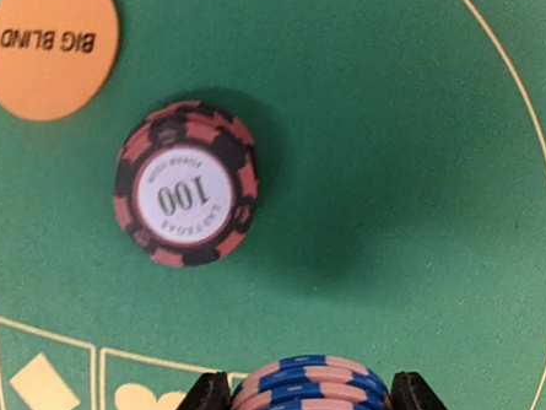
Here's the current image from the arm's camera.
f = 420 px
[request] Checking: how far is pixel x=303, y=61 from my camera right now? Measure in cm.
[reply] 12.0 centimetres
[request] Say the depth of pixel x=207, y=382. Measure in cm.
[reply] 8.3 centimetres
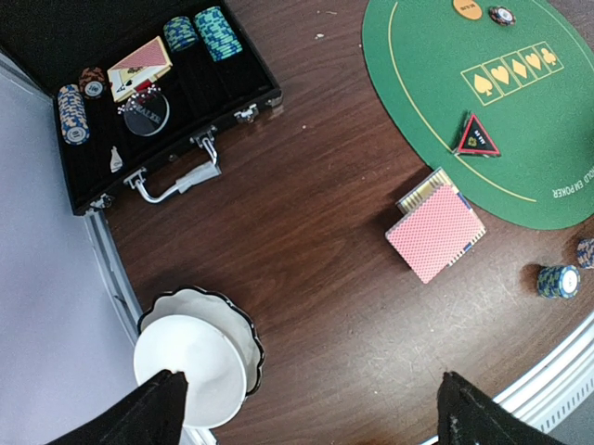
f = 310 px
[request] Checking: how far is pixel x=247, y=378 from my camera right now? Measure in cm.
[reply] 26.0 centimetres
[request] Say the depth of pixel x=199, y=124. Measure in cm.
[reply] 33.1 centimetres
